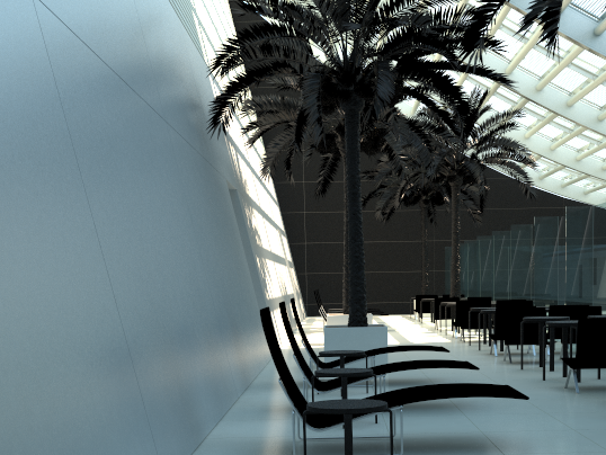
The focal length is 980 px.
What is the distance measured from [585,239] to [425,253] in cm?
1928

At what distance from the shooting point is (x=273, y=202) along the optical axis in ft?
117

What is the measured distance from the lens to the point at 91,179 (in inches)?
272

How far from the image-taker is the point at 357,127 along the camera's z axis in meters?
16.1

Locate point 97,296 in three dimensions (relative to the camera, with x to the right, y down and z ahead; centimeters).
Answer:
(-126, 43, 611)

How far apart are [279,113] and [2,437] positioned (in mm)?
17258

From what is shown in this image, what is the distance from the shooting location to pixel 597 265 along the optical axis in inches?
696

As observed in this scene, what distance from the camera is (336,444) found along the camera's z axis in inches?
316

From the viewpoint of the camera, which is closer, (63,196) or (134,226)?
(63,196)

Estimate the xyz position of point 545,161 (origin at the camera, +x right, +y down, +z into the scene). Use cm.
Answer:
(902, -241, 3706)

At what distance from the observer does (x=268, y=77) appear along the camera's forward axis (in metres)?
16.6

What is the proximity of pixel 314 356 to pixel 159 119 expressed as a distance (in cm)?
378

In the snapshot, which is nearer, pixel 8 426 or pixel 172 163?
pixel 8 426

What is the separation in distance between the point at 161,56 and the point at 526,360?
749 cm

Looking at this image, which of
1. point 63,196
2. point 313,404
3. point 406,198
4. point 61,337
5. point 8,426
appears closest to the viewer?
point 8,426

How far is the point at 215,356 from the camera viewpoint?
10.6m

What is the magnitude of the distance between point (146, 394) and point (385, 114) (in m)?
12.3

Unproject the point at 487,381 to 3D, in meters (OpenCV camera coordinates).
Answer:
(2.44, 2.02, 12.83)

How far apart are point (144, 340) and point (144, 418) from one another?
830 mm

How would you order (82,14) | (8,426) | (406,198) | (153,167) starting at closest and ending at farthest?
1. (8,426)
2. (82,14)
3. (153,167)
4. (406,198)

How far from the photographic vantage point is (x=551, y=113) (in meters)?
31.0

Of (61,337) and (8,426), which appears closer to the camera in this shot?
(8,426)

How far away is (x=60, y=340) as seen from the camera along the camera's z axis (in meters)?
5.06
